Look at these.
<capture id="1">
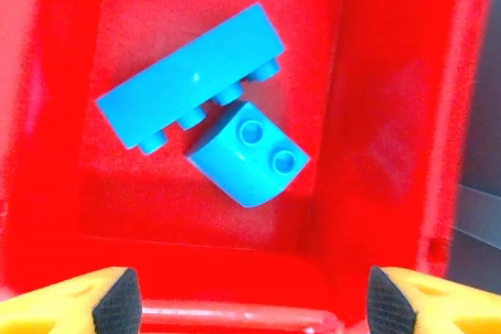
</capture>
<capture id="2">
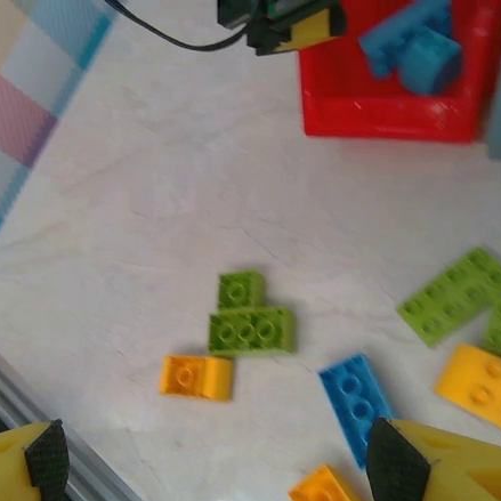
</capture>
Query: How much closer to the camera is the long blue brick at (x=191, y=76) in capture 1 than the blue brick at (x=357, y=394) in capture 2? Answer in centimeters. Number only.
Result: 13.1
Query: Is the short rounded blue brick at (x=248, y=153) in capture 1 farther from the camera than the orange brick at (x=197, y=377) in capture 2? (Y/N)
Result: N
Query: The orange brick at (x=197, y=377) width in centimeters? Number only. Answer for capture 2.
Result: 3.1
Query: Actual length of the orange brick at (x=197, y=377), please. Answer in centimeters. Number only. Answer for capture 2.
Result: 5.7
